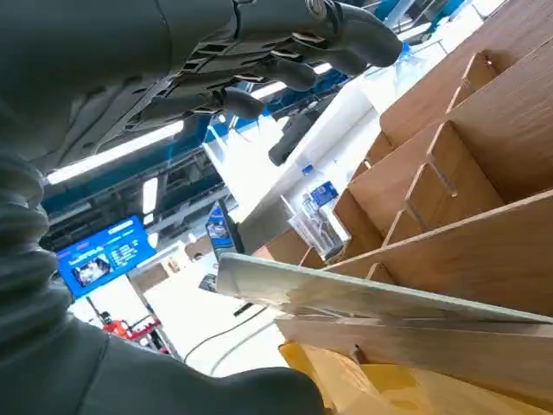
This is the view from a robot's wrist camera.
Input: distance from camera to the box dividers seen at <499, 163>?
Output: 15.2 centimeters
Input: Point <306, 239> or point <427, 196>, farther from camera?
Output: Point <306, 239>
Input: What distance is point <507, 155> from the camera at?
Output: 14.8 centimeters
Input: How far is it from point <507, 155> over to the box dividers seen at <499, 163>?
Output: 0.5 centimeters
